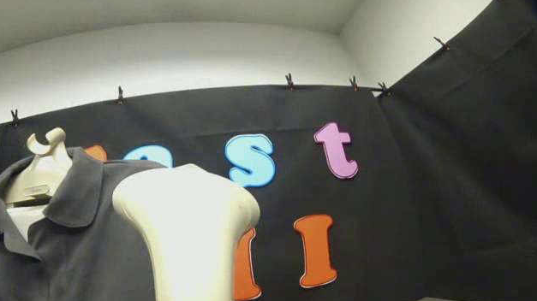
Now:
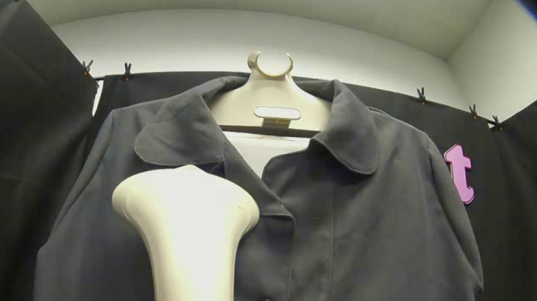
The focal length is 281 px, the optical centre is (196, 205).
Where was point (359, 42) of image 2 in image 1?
[240, 36]
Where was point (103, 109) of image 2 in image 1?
[0, 156]
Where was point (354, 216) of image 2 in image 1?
[78, 255]
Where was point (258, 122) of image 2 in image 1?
[31, 197]
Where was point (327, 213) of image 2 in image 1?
[62, 255]
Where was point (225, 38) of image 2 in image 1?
[104, 62]
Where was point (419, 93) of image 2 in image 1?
[287, 80]
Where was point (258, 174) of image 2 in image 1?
[25, 237]
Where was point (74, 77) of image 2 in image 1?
out of view
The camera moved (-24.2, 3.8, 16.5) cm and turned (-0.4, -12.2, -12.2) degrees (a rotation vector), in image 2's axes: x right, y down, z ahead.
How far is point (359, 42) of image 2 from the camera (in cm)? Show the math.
In image 1: (240, 36)
Lens distortion: too large to triangulate
Depth by eye: about 177.9 cm
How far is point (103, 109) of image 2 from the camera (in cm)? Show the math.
In image 1: (0, 156)
Lens distortion: too large to triangulate
Depth by eye: about 123.3 cm
